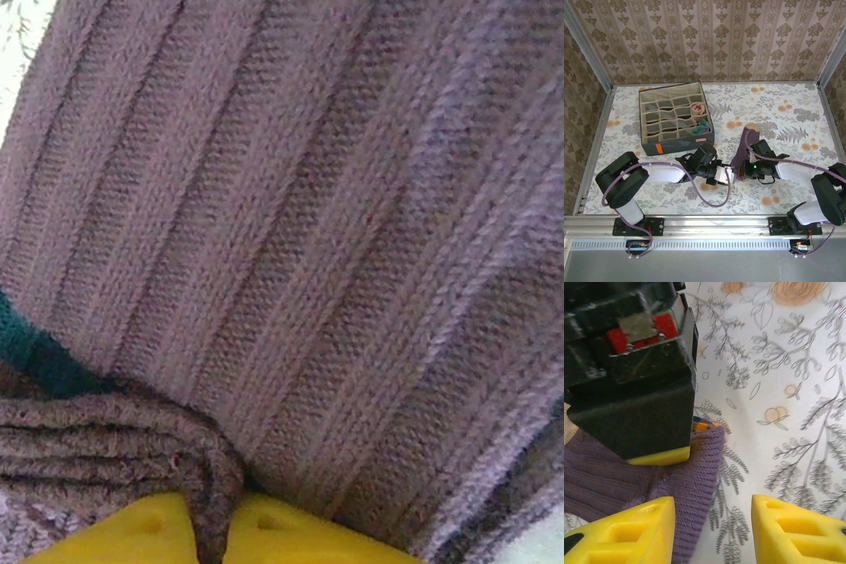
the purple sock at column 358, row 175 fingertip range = 0.056 m
